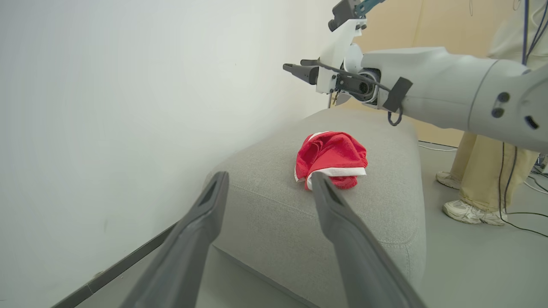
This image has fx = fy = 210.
How far into the scene is pixel (x=49, y=221), counting from the camera in millimetres? Roughly is fine. Format: JSON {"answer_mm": 463}
Pixel (x=197, y=114) is it farther from camera than pixel (x=113, y=98)? Format: JSON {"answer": true}
Is pixel (x=425, y=146) located more distant from the camera compared to pixel (x=109, y=73)? Format: JSON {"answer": true}
checking depth order, pixel (x=293, y=84) or pixel (x=118, y=291) nearer the camera? Format: JSON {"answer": "pixel (x=118, y=291)"}
Length of the straight line joining pixel (x=118, y=291) and pixel (x=113, y=98) in millimetres? Roughly is fine. Format: JSON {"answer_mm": 562}
Measure the straight-line distance from pixel (x=49, y=221) to pixel (x=425, y=146). Use millimetres. Roughly is fine. Format: JSON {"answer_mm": 2231}
Please compute the straight-line distance between pixel (x=197, y=114) and pixel (x=293, y=84). Use millimetres. Roughly is fine. Format: JSON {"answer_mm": 708}
